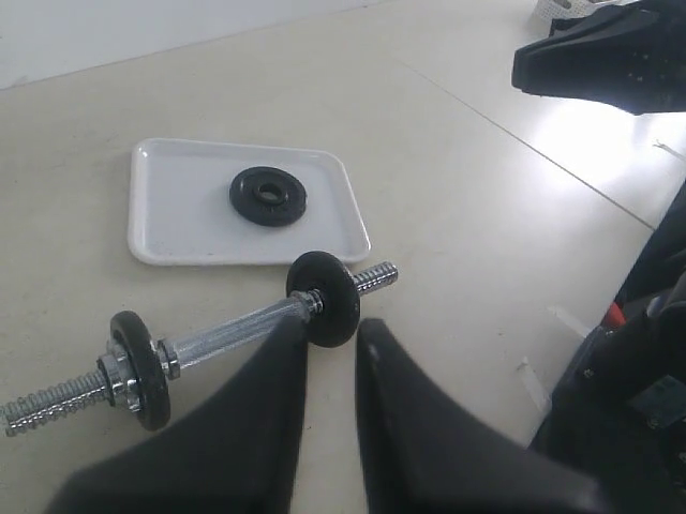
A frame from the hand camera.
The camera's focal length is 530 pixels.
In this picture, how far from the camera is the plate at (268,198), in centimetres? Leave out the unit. 62.0
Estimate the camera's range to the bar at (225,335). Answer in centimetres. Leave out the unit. 44.0
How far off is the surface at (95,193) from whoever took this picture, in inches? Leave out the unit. 22.7
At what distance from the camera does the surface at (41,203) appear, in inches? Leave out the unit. 21.7
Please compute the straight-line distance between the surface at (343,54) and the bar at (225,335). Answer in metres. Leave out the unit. 0.627
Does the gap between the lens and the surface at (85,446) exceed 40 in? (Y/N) N
